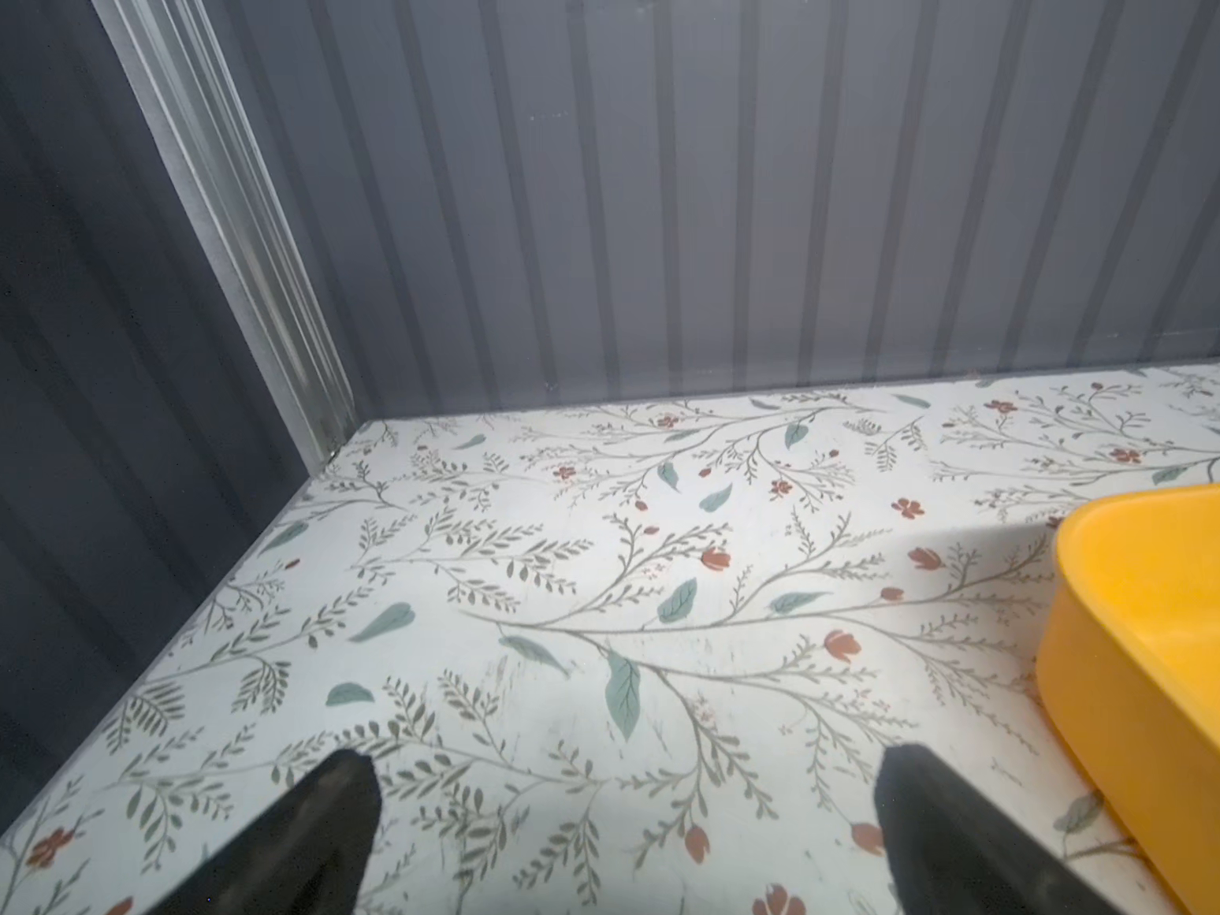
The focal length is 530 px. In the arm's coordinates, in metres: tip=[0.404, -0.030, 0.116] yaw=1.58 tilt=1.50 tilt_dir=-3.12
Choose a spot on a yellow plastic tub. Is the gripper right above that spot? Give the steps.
Yellow plastic tub: pixel (1213, 579)
Going straight down, the gripper lands: below the picture
Error right in the picture ≈ 0.225 m
Error up in the picture ≈ 0.102 m
Picture right, in the arm's axes = (cos(yaw), sin(yaw)) = (cos(1.58), sin(1.58)) = (-0.009, 1.000)
Picture up, in the arm's axes = (-sin(yaw), cos(yaw)) = (-1.000, -0.009)
Move = error right × picture right + error up × picture up = 0.225 × (-0.009, 1.000) + 0.102 × (-1.000, -0.009) = (-0.104, 0.224) m
Goal = tip + move = (0.404, -0.030) + (-0.104, 0.224) = (0.300, 0.194) m
Length of the move = √((-0.104)² + 0.224²) = 0.247 m
Lined up (within 0.02 m)? 0.247 ≥ 0.02, so no
